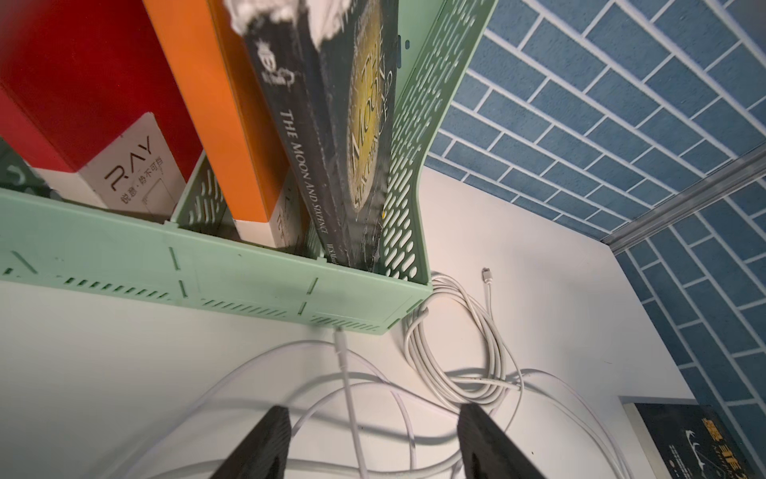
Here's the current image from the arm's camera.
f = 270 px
Relative to the gripper's fingertips, the black book at pixel (x=320, y=47) is positioned 1.5 cm left, 10.2 cm up and 2.6 cm forward.
